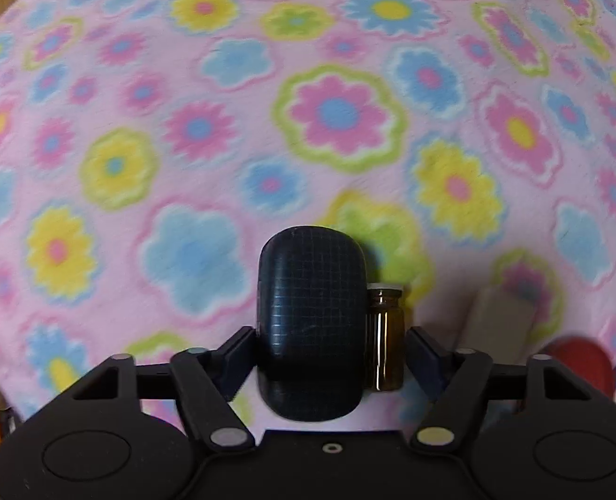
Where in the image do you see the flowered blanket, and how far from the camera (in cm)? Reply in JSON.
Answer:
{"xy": [330, 111], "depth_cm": 19.2}

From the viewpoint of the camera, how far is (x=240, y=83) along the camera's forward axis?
19.9cm

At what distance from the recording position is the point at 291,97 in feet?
0.641

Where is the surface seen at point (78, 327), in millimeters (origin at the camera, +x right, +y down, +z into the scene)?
(-133, 44, 167)

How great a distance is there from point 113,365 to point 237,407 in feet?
0.303

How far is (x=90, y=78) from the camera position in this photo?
20.0 centimetres

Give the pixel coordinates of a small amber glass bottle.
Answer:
[385, 338]

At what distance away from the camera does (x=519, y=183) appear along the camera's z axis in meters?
0.185

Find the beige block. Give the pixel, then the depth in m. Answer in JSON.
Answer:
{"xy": [499, 322], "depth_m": 0.154}

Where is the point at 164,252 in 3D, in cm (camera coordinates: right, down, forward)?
(-7.6, 0.1, 17.6)

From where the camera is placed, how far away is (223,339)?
0.169 meters

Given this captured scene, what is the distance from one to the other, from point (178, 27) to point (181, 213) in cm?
15.3

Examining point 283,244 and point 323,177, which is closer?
point 283,244

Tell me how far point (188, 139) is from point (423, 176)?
0.137 meters

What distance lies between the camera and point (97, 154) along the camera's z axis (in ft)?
0.613

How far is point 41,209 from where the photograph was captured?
7.02 inches

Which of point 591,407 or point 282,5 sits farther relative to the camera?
point 282,5

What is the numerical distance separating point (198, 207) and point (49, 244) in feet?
0.341

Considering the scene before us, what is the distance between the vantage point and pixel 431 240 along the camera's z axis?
0.180 metres

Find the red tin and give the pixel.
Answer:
[579,363]
